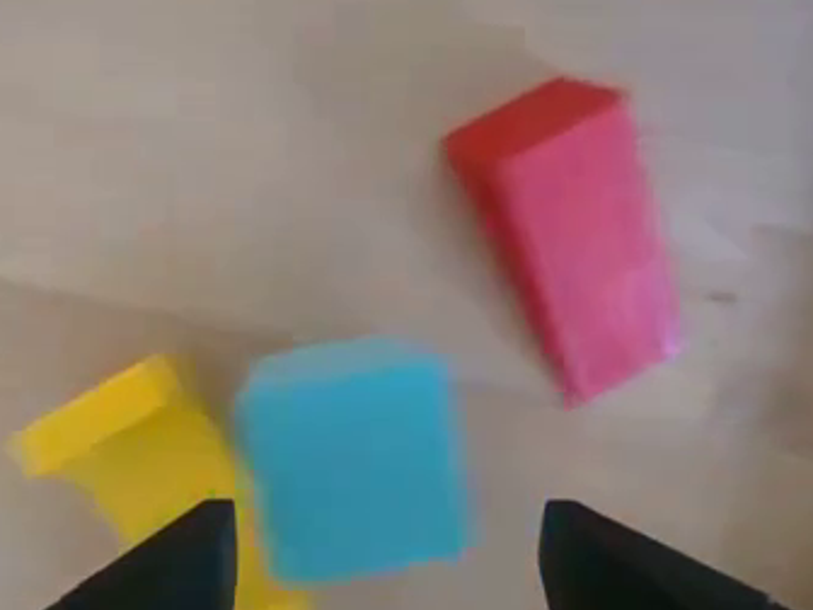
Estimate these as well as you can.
**Question:** Distance from the jaw tips to the red block at (543, 156) along the approach axis in m?
**Answer:** 0.051

**Question:** What depth does the camera see the yellow block at (134, 441) at in m?
**Answer:** 0.133

**Question:** wrist camera: gripper needs up or down to point at the red block at (543, 156)?
**Answer:** up

**Question:** Looking at the image, how far left or right of the fingertips is the red block at (543, 156) in m? Use signs: + is right.
**Answer:** +0.028

